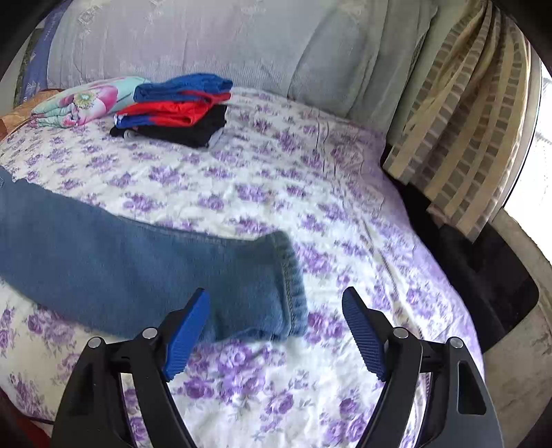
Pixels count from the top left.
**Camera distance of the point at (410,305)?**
10.2 inches.

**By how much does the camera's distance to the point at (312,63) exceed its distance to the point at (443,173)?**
5.2 inches.

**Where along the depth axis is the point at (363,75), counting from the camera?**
24.4 inches.

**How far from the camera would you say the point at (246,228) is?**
10.9 inches.

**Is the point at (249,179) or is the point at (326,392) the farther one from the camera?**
The point at (249,179).

